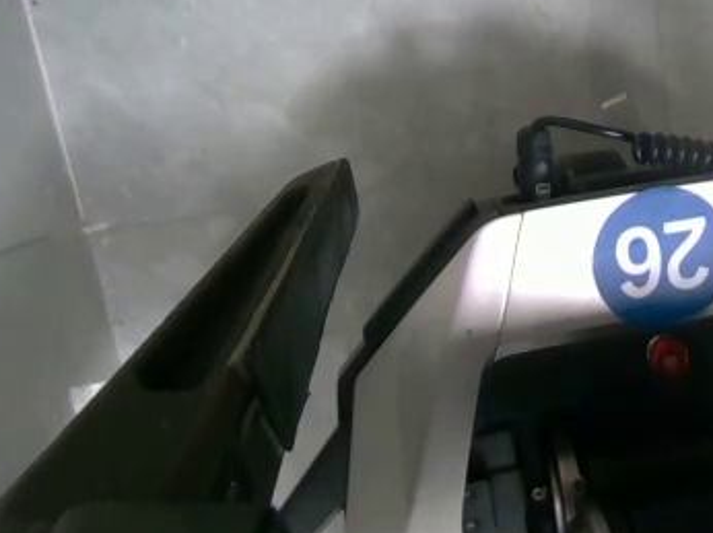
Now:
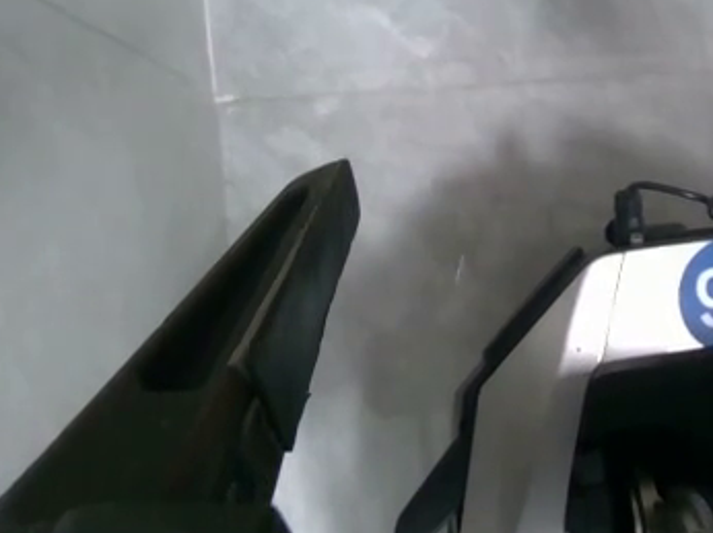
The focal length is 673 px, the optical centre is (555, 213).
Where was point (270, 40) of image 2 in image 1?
[143, 152]
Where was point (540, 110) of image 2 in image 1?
hidden
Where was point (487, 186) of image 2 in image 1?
hidden
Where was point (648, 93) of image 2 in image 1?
hidden
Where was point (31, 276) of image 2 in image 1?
out of view
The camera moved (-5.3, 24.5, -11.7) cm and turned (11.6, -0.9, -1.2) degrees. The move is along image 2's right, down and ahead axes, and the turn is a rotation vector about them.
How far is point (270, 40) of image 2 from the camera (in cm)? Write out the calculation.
In image 1: (143, 152)
Lens distortion: small
Without the rotation = (143, 152) rotated by (-11.6, 0.9, 1.2) degrees = (157, 280)
Parallax in y = 280 − 40 = 240 px
Pixels from centre = 280 − 213 = 67 px
Depth = (focal length × move down − pixels from centre × move ahead) ÷ parallax = (673 × 24.5 − 67 × (-11.7)) ÷ 240 = (16488.5 − (-783.9)) ÷ 240 = 17272.4 ÷ 240 = 72.0 cm
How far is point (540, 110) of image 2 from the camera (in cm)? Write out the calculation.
In image 1: hidden, so can't triangulate
Depth ≈ 76.7 cm
